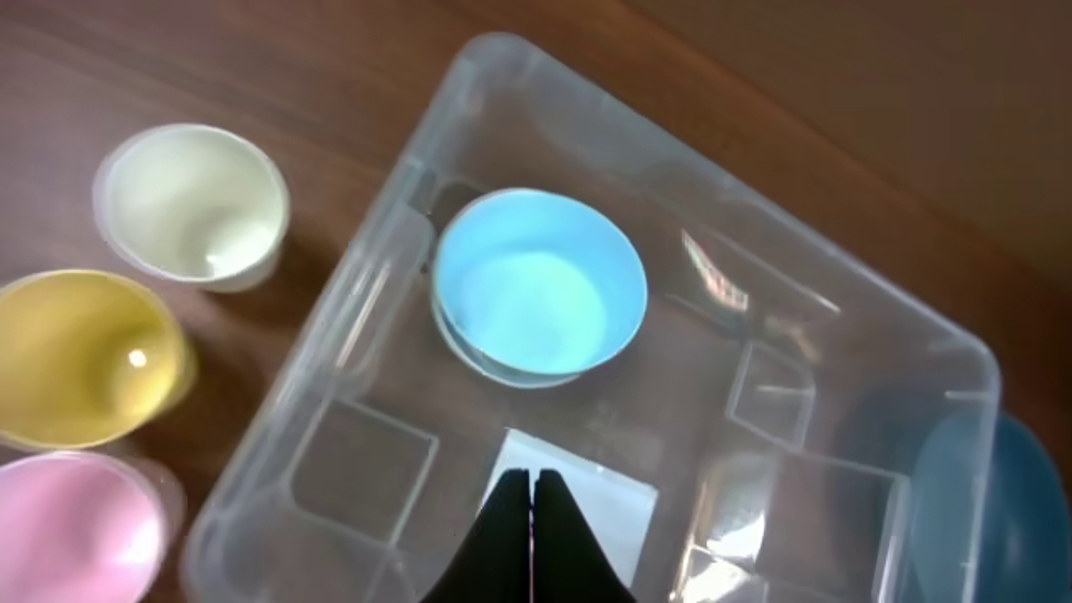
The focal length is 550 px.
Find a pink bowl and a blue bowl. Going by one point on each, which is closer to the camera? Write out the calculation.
Pink bowl: at (87, 526), depth ≈ 28.1 cm
Blue bowl: at (538, 273), depth ≈ 35.1 cm
Compare the depths: 28.1 < 35.1
Answer: pink bowl
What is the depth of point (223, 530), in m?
0.191
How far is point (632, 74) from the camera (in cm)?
45.7
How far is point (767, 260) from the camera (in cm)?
33.9
